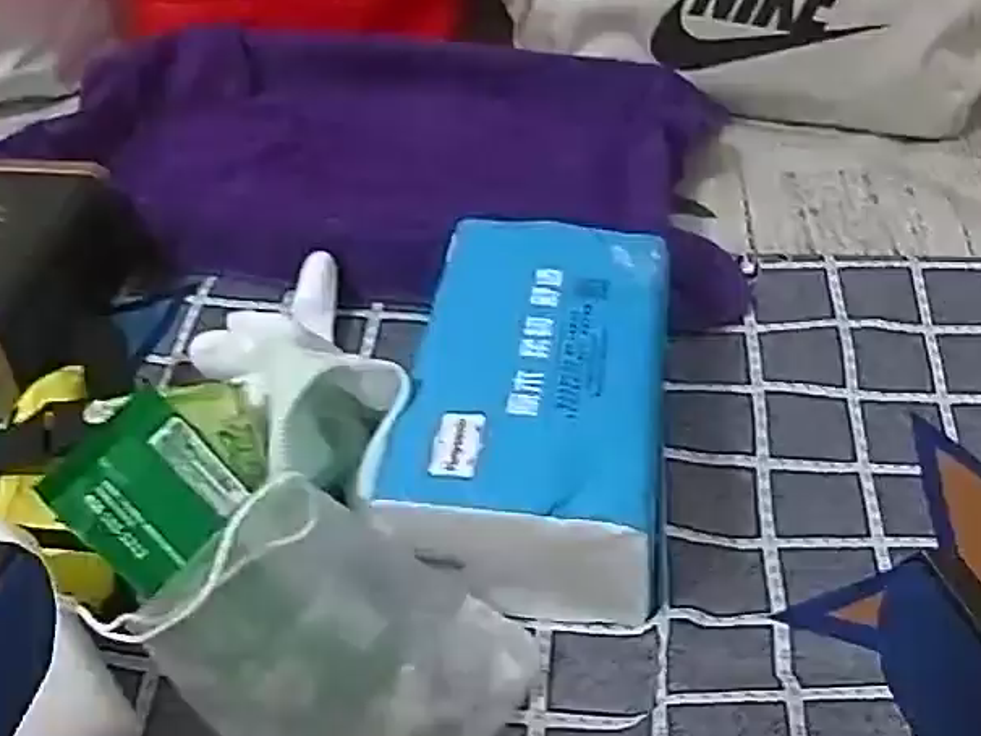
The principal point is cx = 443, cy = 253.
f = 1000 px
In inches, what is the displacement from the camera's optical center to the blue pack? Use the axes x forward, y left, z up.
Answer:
(12.2, -0.6, -2.4)
